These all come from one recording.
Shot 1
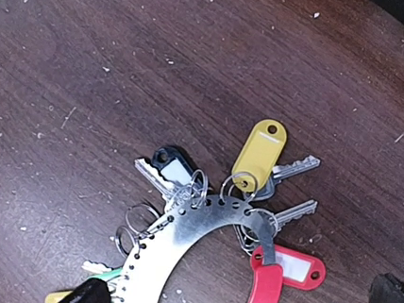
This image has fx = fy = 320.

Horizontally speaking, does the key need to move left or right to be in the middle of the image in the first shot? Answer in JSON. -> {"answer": "left"}
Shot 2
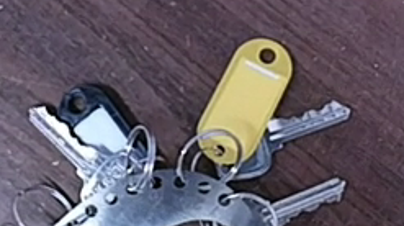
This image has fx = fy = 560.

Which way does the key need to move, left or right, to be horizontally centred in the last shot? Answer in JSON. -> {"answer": "left"}
